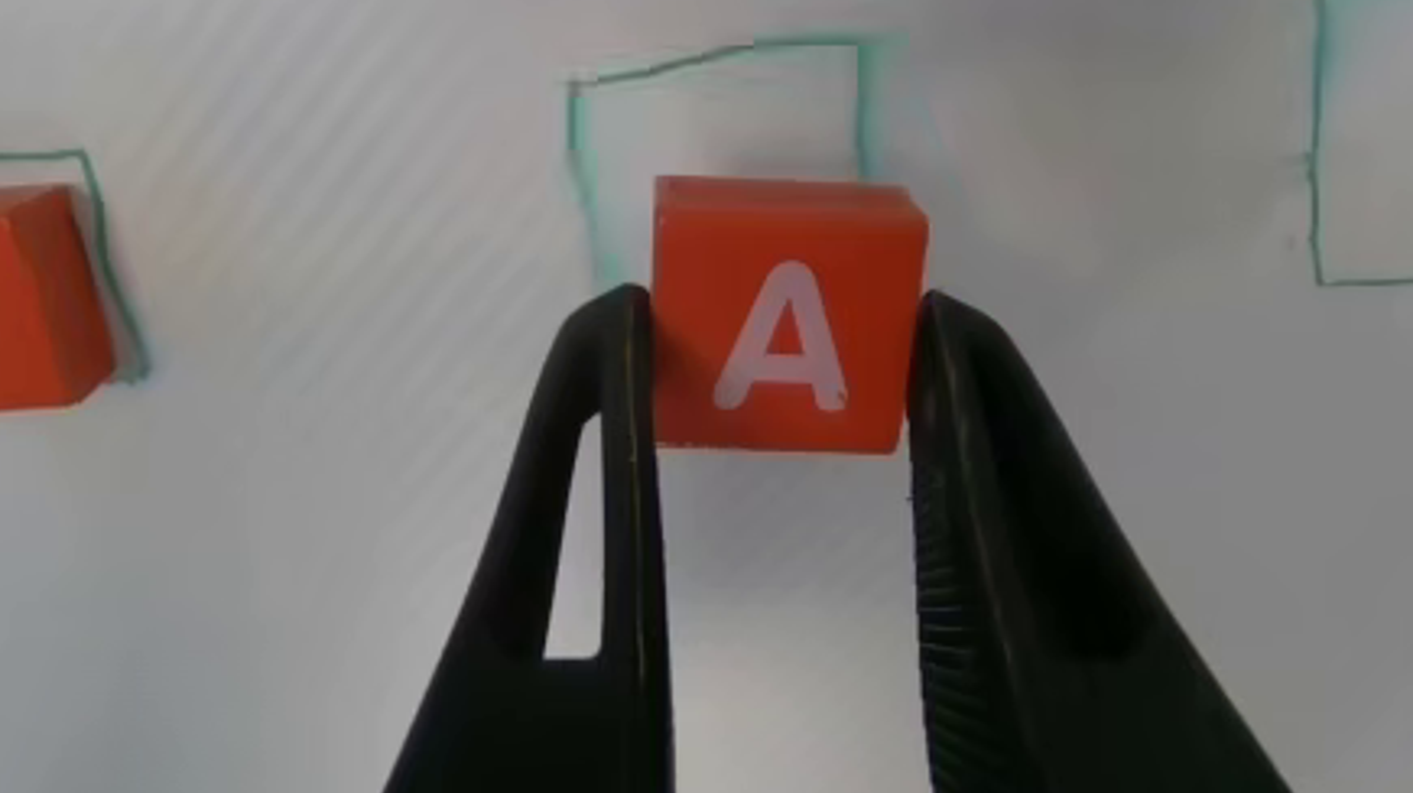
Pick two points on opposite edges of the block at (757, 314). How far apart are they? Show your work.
Physical size ~ 3.0 cm
Edges: (654, 310), (913, 321)
Apparent size = sqrt((913 - 654)**2 + (321 - 310)**2) = 259 px
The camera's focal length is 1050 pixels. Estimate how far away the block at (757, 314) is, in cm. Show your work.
Depth = focal length * physical size / apparent size = 1050 * 3.0 / 259 = 12.2 cm
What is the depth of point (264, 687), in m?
0.187
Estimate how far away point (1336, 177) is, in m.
0.158
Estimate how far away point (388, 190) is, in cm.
15.3
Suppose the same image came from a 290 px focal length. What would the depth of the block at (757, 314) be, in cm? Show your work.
Depth = focal length * physical size / apparent size = 290 * 3.0 / 259 = 3.4 cm
